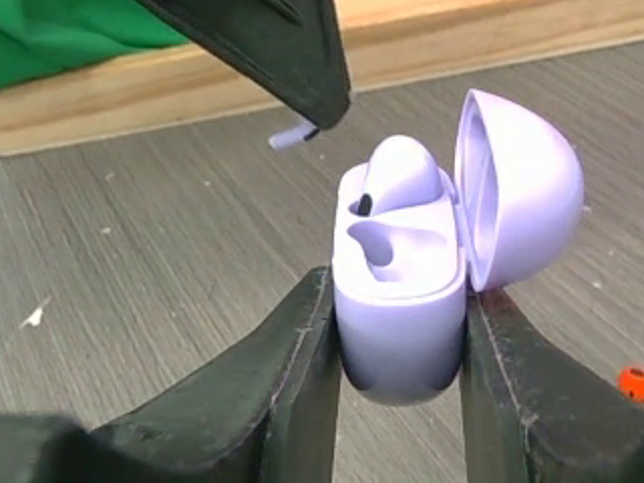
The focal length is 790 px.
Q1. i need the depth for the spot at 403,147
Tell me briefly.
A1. I'd say 13.6 cm.

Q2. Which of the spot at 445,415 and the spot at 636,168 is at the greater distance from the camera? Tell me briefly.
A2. The spot at 636,168.

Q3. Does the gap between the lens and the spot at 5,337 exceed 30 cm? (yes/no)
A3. yes

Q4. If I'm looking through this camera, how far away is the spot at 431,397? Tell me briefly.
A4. I'd say 12.6 cm.

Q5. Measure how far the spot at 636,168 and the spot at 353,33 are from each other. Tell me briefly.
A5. Looks like 20.5 cm.

